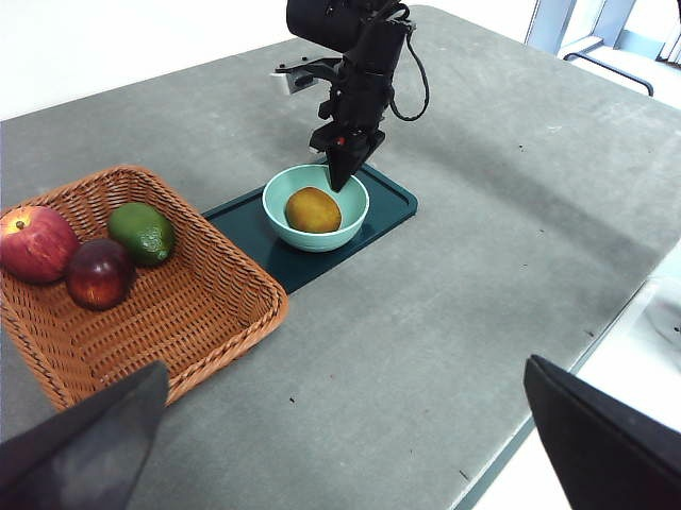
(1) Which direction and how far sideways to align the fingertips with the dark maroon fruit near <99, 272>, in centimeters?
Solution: Left: 23 centimeters.
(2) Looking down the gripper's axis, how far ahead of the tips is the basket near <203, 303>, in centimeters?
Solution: Roughly 34 centimeters.
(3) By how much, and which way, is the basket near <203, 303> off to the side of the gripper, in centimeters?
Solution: Left: 15 centimeters.
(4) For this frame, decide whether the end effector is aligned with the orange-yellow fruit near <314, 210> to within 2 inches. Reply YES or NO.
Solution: NO.
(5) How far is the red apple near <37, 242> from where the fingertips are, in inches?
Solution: Roughly 17 inches.
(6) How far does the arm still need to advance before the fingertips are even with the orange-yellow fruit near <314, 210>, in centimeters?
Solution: Roughly 43 centimeters.
